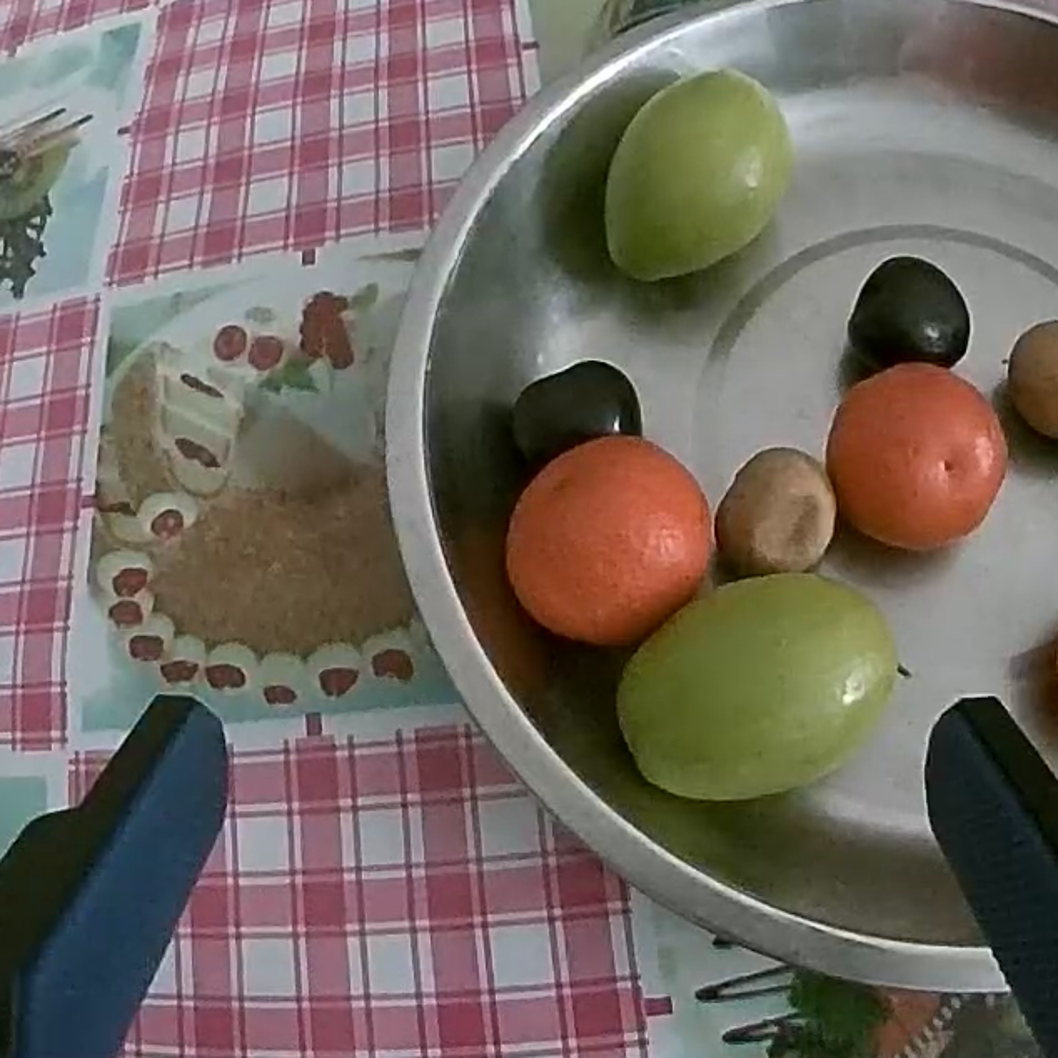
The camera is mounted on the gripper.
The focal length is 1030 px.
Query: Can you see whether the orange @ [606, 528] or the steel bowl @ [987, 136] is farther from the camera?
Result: The steel bowl
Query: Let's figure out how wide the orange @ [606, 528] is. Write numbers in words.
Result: Thirty-nine millimetres
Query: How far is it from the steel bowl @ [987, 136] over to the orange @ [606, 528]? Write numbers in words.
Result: One hundred fifty-eight millimetres
